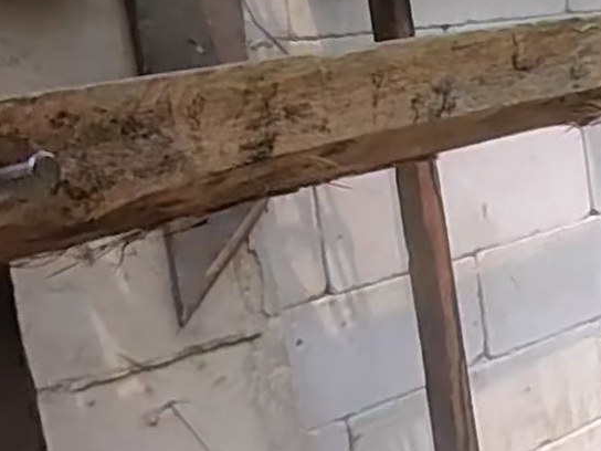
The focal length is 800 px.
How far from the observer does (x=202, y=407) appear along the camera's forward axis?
46.17 inches

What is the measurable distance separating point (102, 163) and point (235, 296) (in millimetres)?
912

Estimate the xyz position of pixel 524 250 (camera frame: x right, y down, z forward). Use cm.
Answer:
(41.6, 4.4, 143.2)

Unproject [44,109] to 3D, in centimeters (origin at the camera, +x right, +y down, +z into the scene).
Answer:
(-8.0, -3.8, 26.4)

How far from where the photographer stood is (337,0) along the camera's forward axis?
4.125 feet

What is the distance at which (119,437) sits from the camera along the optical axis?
3.670 ft

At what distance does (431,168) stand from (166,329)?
16.74 inches

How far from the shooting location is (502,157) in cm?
139.1

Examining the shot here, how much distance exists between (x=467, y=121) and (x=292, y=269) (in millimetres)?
885

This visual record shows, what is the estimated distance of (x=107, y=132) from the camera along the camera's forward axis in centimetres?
27.5

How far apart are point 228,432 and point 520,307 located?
57.6 cm

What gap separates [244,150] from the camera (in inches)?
11.79

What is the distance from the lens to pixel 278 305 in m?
1.222

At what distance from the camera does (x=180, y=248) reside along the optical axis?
43.68 inches

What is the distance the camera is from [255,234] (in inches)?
46.65

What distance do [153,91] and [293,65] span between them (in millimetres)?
56

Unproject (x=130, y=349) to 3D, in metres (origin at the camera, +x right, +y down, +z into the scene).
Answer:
(-0.218, 0.161, 1.109)
